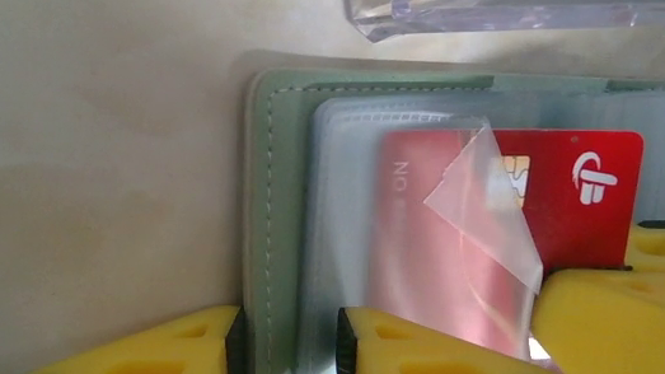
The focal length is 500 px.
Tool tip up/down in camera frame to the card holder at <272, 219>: up
